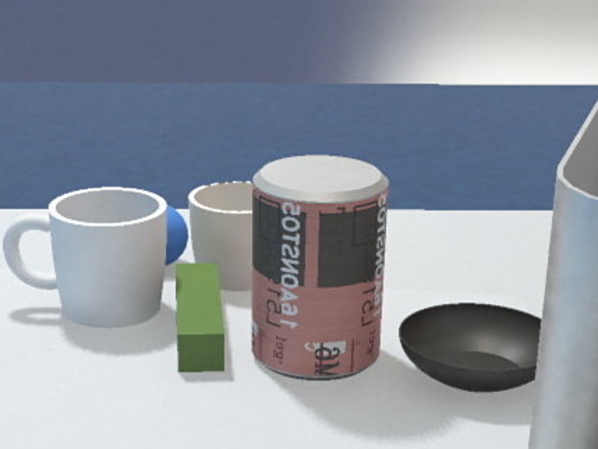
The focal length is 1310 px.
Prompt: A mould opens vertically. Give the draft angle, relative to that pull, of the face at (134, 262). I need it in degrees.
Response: 3°.

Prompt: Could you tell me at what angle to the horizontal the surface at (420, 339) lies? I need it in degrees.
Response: 45°.

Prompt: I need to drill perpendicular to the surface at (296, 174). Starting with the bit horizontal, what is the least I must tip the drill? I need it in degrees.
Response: 90°.

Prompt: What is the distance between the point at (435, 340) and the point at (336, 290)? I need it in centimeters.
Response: 8.7 centimetres.

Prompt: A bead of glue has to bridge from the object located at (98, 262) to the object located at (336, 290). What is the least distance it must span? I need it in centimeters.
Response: 6.9 centimetres.

